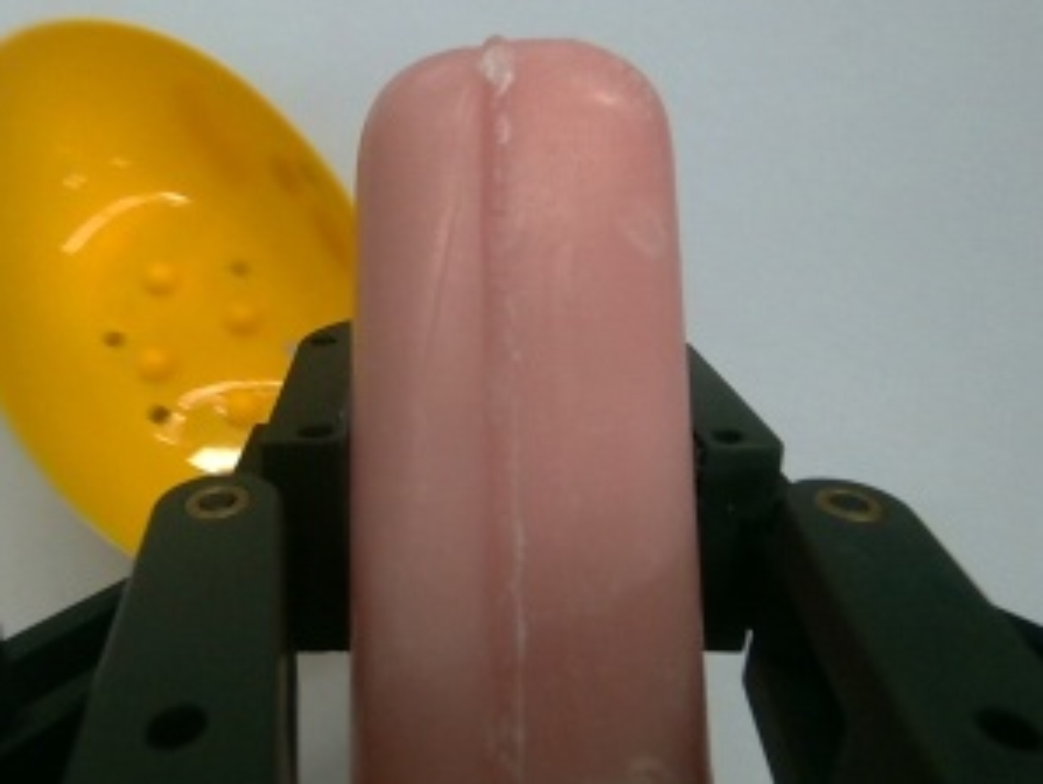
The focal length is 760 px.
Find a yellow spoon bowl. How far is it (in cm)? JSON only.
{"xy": [145, 211], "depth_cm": 16.8}
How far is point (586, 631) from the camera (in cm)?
6.7
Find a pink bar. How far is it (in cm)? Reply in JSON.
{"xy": [526, 537], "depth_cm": 6.8}
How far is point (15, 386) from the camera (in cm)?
13.3
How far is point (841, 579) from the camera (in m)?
0.064
